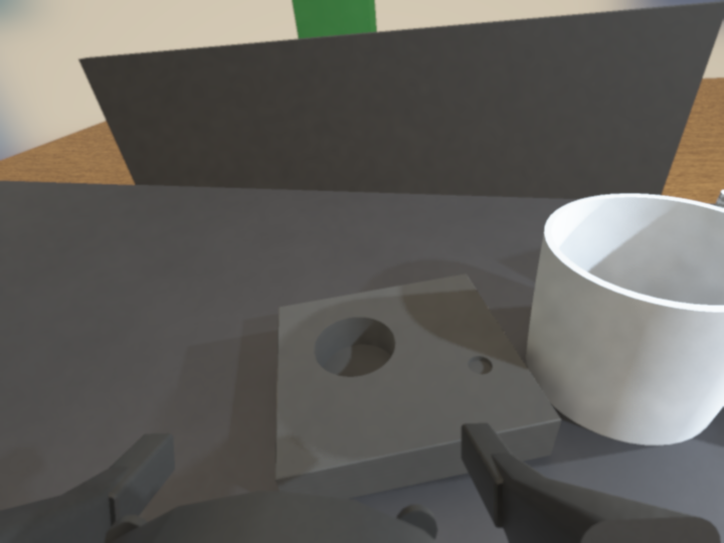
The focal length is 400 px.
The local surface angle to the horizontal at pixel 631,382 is 89 deg.
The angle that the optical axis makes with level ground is 35 deg.
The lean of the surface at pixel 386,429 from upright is 90 deg.
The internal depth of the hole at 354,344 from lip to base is 0.022 metres.
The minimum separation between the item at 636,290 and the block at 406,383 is 0.011 metres.
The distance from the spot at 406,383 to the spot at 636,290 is 0.146 metres.
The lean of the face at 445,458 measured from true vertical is 0 deg.
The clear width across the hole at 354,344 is 0.044 metres.
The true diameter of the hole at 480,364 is 0.012 metres.
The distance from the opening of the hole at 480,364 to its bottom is 0.003 metres.
